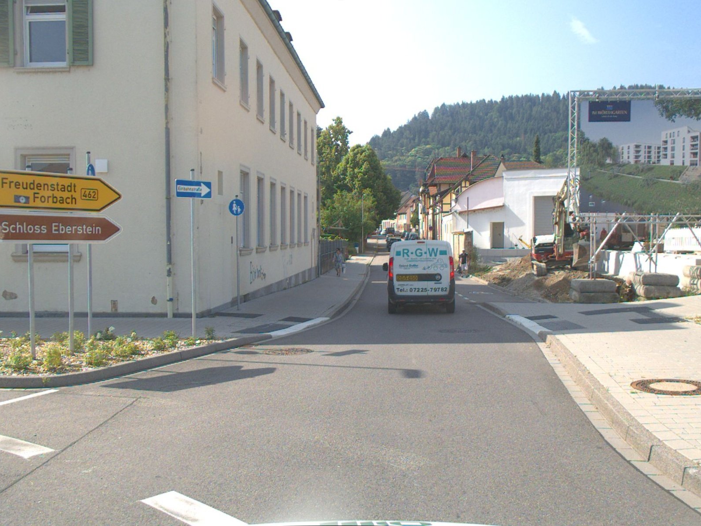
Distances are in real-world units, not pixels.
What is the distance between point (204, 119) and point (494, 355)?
29.8ft

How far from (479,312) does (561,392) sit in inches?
414

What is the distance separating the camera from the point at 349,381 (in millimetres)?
8329

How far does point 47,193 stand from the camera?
954 centimetres

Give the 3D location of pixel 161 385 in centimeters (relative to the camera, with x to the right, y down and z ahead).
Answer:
(-218, 136, 816)

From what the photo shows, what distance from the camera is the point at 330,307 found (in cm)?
1885

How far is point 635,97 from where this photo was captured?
20.0 m

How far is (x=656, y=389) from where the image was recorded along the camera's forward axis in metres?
7.03

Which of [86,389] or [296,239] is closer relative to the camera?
[86,389]

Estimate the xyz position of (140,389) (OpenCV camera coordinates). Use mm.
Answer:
(-2376, 1363, 7978)

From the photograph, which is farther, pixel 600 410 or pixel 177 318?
pixel 177 318

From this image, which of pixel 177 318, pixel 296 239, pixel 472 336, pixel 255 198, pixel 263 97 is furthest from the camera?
pixel 296 239

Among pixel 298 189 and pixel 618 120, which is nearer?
pixel 618 120

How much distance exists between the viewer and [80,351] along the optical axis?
10.4 metres

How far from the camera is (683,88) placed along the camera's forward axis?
19856 millimetres

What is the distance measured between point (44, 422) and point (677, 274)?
17.8m

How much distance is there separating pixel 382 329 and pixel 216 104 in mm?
7004

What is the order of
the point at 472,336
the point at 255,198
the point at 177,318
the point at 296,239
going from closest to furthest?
1. the point at 472,336
2. the point at 177,318
3. the point at 255,198
4. the point at 296,239

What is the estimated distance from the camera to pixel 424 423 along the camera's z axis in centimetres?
637

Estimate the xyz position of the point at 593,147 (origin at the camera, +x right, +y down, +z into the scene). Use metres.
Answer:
(6.90, -3.13, 20.19)

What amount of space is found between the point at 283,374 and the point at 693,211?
1546 centimetres

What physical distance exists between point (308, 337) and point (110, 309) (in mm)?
5687

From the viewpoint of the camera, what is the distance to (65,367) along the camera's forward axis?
9176 mm
